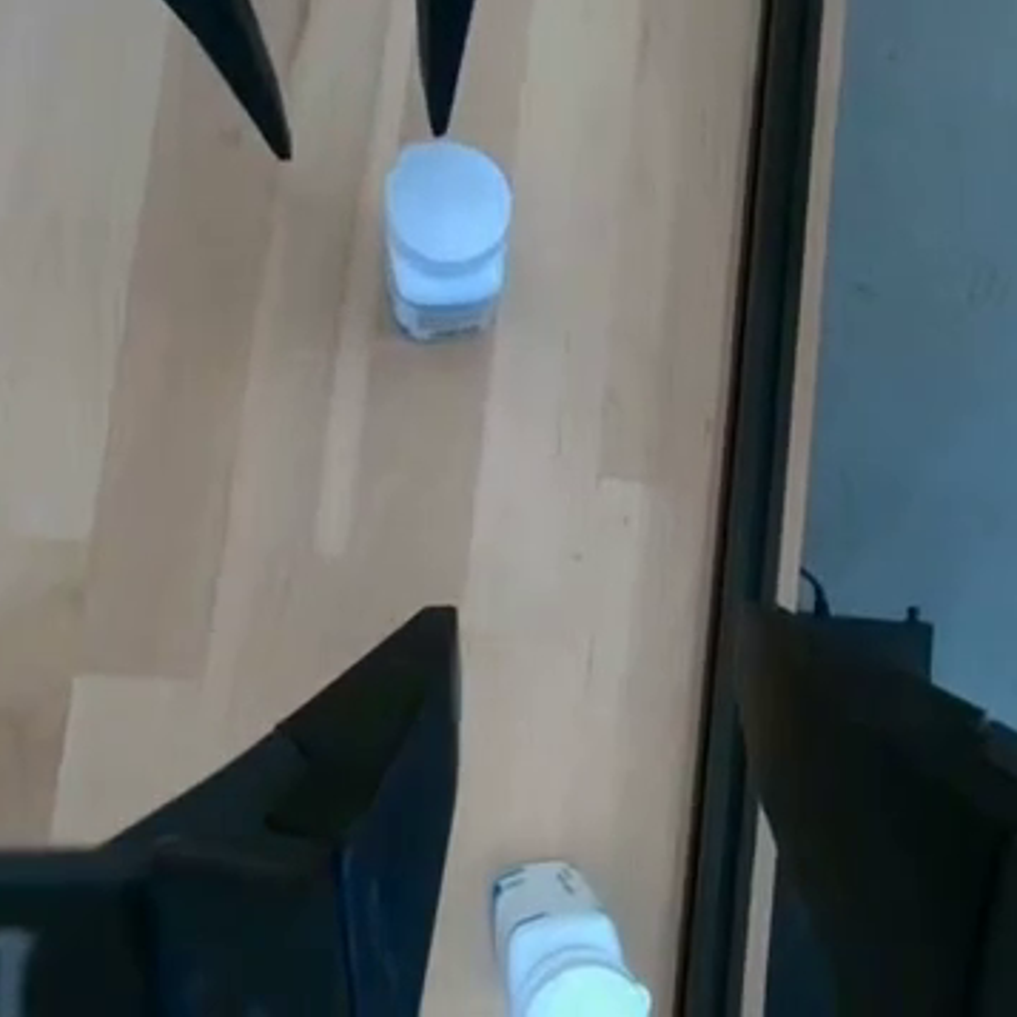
Hey, quick question: would the white cap at pixel x=448, y=189 be narrow enough for the gripper if the fingers open to 10 cm?

Yes.

To be placed on the white bottle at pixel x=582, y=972, does the white cap at pixel x=448, y=189 have to go down or up in the frame?

down

